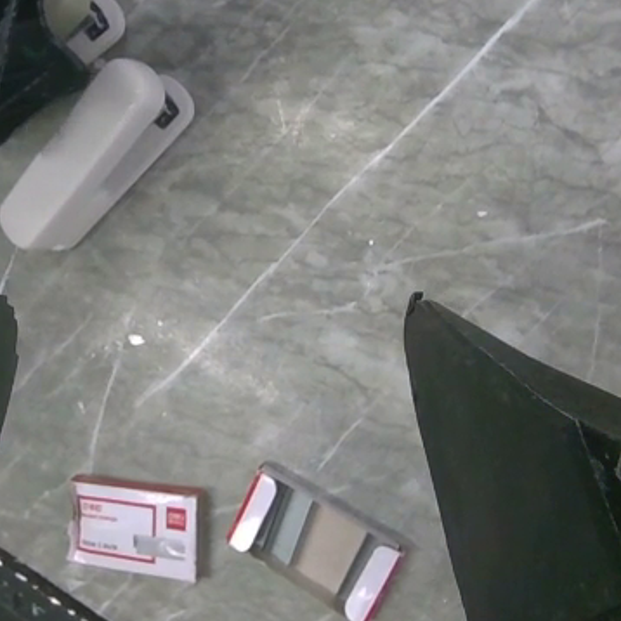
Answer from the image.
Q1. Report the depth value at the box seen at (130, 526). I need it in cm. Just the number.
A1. 32

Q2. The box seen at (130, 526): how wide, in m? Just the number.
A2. 0.04

